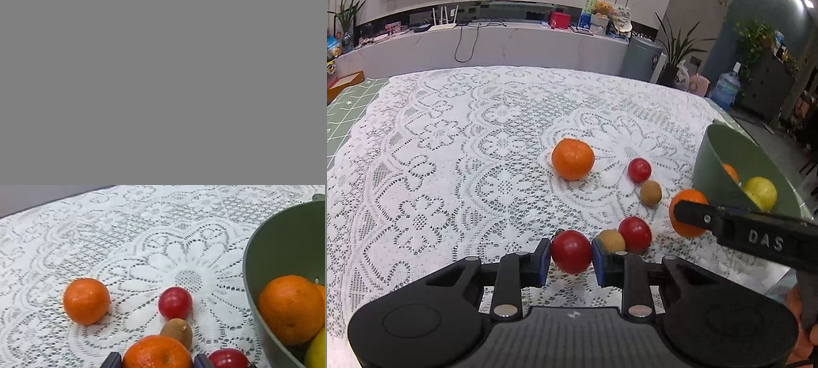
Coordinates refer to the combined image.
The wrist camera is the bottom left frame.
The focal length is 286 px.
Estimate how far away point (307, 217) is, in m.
0.216
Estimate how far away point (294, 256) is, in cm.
22.6
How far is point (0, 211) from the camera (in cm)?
180.7
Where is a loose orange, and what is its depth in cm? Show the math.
Pixel: (87, 300)
Endpoints: (69, 317), (103, 283)
Span in the image = sqrt((103 - 69)**2 + (317 - 283)**2) = 48 px
True span ~ 4.6 cm
Distance = focal length * true span / span in the image = 286 * 4.6 / 48 = 27.4 cm
